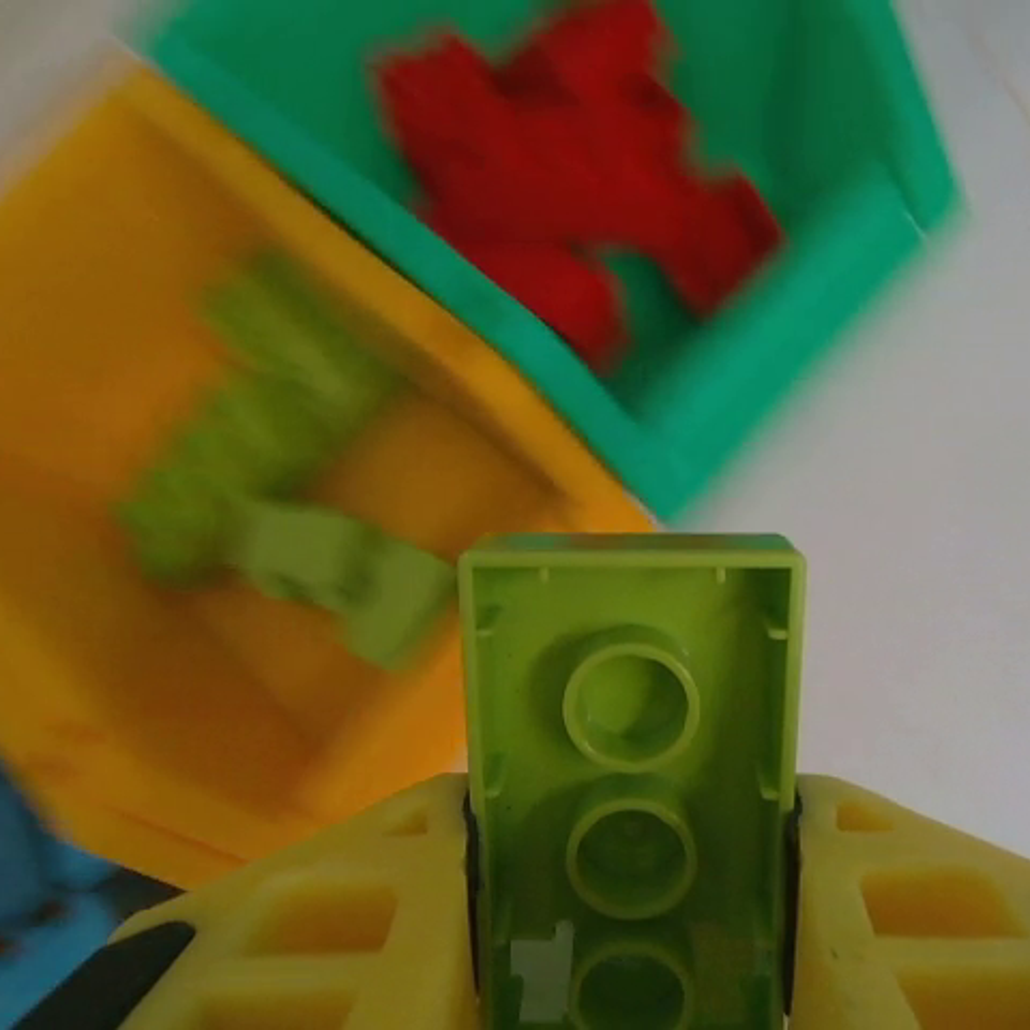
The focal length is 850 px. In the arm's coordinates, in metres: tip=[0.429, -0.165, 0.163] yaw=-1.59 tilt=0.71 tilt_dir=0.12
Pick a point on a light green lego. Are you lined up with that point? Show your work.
Light green lego: pixel (629, 752)
Going straight down, the gripper lands at: (637, 827)
Offset right in the image: about 0.002 m
Offset up in the image: about 0.009 m
Image right, in the arm's axes = (cos(yaw), sin(yaw)) = (cos(-1.59), sin(-1.59)) = (-0.019, -1.000)
Image up, in the arm's axes = (-sin(yaw), cos(yaw)) = (1.000, -0.019)
Move = offset right * image right + offset up * image up = 0.002 * (-0.019, -1.000) + 0.009 * (1.000, -0.019) = (0.009, -0.002) m
New position = tip + move = (0.429, -0.165) + (0.009, -0.002) = (0.438, -0.167) m
Length of the move = sqrt(0.009^2 + (-0.002)^2) = 0.009 m
Lined up (within 0.02 m)? 0.009 < 0.02, so yes
